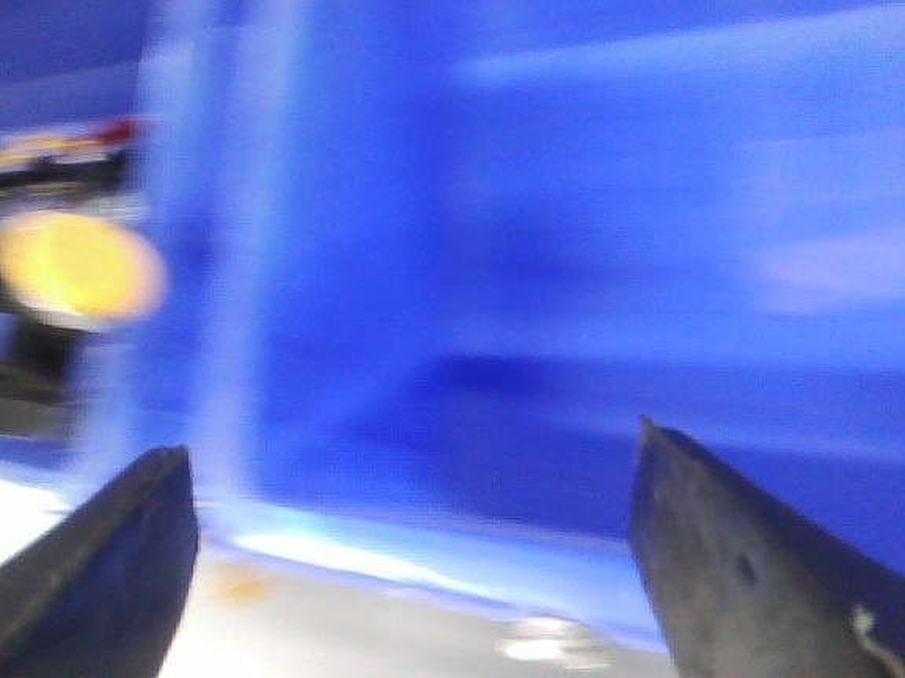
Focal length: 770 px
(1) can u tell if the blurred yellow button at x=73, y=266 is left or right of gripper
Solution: left
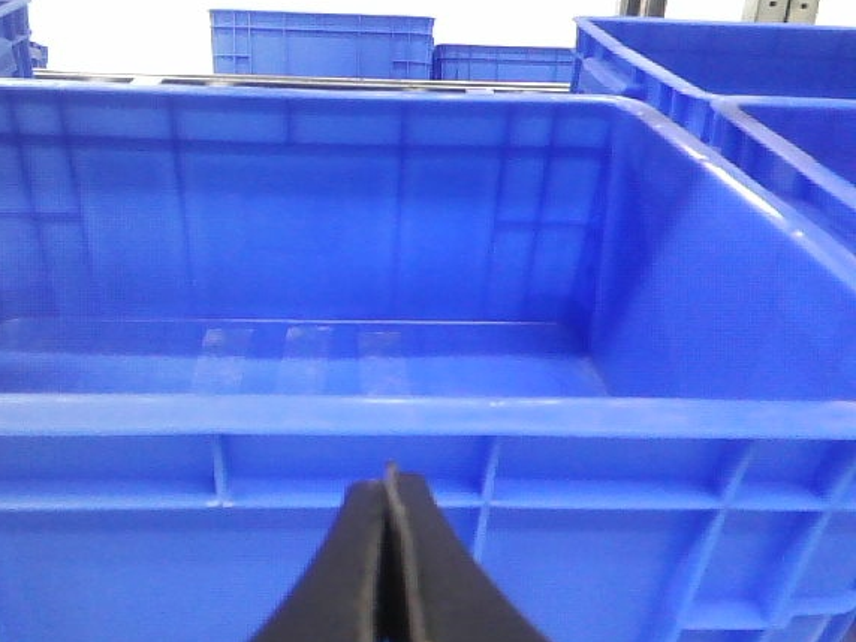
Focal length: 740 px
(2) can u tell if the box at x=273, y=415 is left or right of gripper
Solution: left
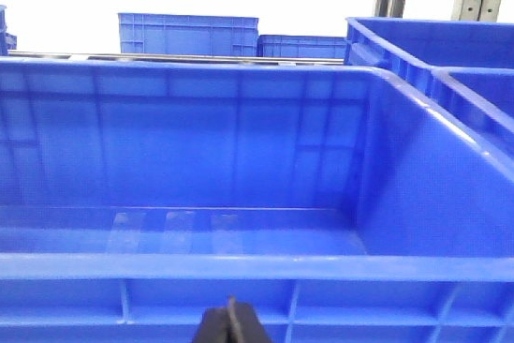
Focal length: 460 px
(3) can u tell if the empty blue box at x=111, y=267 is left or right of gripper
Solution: left
